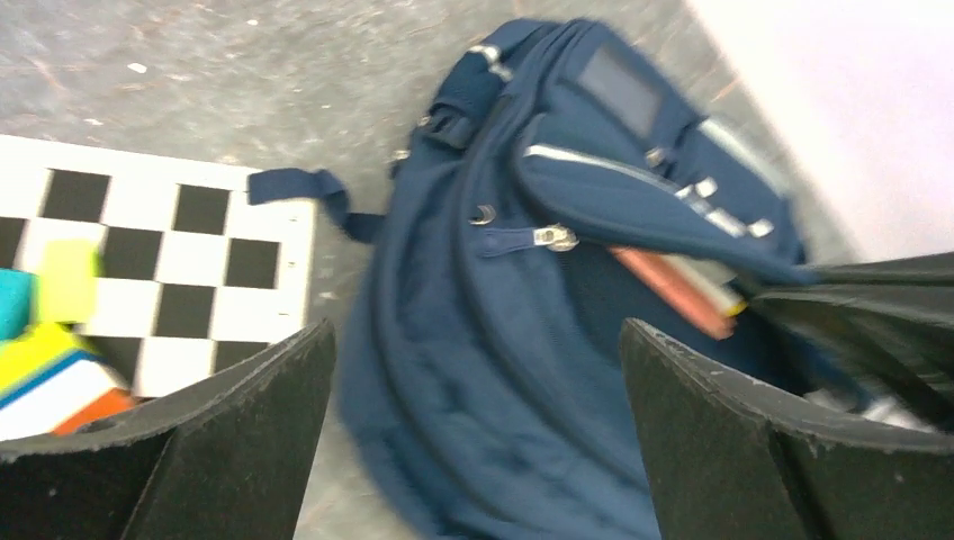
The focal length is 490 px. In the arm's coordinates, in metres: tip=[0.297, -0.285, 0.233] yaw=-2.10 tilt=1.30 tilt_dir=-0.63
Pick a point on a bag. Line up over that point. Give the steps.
Bag: at (567, 162)
Spot straight below the gripper: (406, 390)
Offset right in the image ~ 0.064 m
Offset up in the image ~ 0.107 m
Image right, in the arm's axes = (cos(yaw), sin(yaw)) = (cos(-2.10), sin(-2.10)) = (-0.505, -0.863)
Image up, in the arm's axes = (-sin(yaw), cos(yaw)) = (0.863, -0.505)
Move = offset right * image right + offset up * image up = 0.064 * (-0.505, -0.863) + 0.107 * (0.863, -0.505) = (0.060, -0.109) m
Target = tip + move = (0.297, -0.285) + (0.060, -0.109) = (0.357, -0.394) m
Length of the move = sqrt(0.060**2 + (-0.109)**2) = 0.124 m
Lined up before moving (within 0.02 m)? 0.124 >= 0.02, so no
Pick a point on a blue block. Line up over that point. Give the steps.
Blue block: at (15, 280)
Spot straight below the gripper: (406, 390)
Offset right in the image ~ -0.214 m
Offset up in the image ~ 0.063 m
Image right, in the arm's axes = (cos(yaw), sin(yaw)) = (cos(-2.10), sin(-2.10)) = (-0.505, -0.863)
Image up, in the arm's axes = (-sin(yaw), cos(yaw)) = (0.863, -0.505)
Move = offset right * image right + offset up * image up = -0.214 * (-0.505, -0.863) + 0.063 * (0.863, -0.505) = (0.162, 0.153) m
Target = tip + move = (0.297, -0.285) + (0.162, 0.153) = (0.459, -0.132) m
Length of the move = sqrt(0.162**2 + 0.153**2) = 0.223 m
Lined up before moving (within 0.02 m)? 0.223 >= 0.02, so no
